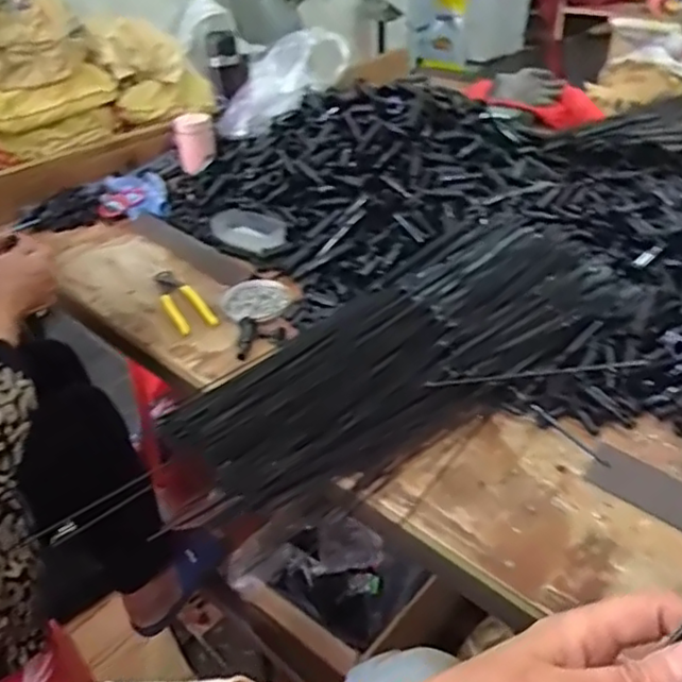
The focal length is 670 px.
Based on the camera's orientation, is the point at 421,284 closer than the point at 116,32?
Yes

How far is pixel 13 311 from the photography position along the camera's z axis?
82.0 cm

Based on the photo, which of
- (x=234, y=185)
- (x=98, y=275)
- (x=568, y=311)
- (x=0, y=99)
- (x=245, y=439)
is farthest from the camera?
(x=0, y=99)

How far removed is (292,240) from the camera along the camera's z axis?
100.6cm

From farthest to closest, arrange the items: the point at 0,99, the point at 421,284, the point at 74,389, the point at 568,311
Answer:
the point at 0,99 > the point at 74,389 > the point at 421,284 > the point at 568,311

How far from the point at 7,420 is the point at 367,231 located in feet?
1.740

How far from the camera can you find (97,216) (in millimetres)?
1157

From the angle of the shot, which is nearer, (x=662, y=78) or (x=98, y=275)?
(x=98, y=275)

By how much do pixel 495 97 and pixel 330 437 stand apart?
1050mm

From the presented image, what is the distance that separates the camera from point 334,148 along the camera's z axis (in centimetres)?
108.1

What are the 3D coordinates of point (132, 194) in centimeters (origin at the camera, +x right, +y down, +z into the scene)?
(-36.3, -25.4, 117.0)

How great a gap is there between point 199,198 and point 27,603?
67.9 centimetres

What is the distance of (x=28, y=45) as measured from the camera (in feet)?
6.361

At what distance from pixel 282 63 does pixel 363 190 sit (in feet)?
1.369

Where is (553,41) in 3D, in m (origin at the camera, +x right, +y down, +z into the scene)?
(0.755, -1.059, 2.381)

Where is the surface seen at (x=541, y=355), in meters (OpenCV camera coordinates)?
(0.210, 0.015, 0.705)

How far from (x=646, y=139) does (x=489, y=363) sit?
620 millimetres

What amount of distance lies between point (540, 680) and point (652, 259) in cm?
64.7

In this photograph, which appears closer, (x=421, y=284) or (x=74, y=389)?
(x=421, y=284)

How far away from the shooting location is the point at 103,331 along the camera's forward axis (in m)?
0.855

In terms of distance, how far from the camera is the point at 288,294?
91.6 centimetres

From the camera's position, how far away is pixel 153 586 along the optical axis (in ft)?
3.836

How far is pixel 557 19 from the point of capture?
2.330 m
